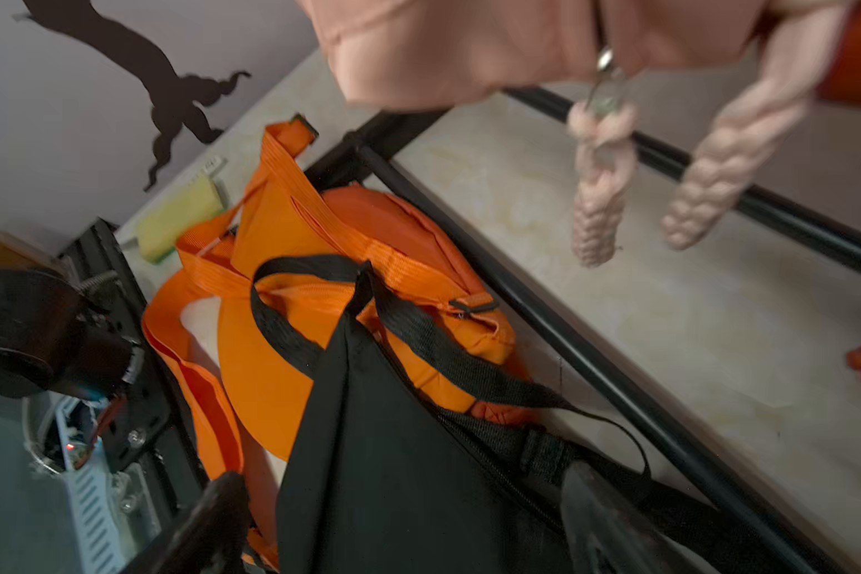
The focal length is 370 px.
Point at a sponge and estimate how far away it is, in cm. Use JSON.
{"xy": [193, 204], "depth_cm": 49.9}
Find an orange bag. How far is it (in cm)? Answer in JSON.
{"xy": [360, 223], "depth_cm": 33.6}
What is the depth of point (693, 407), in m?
0.239
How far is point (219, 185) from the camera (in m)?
0.530
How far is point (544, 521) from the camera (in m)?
0.213
